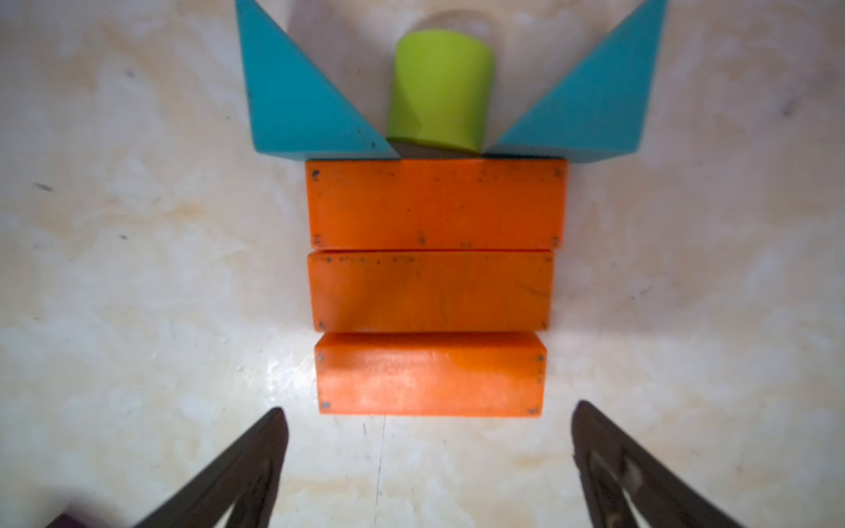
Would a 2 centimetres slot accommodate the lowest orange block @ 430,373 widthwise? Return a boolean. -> false
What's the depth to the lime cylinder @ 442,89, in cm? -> 9.4 centimetres
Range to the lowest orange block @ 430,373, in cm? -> 11.1 centimetres
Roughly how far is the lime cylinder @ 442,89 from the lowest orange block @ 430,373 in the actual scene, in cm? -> 9.2 centimetres
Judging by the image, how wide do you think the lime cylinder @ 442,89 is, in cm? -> 3.3 centimetres
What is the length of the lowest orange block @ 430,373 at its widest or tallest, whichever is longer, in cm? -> 8.7 centimetres
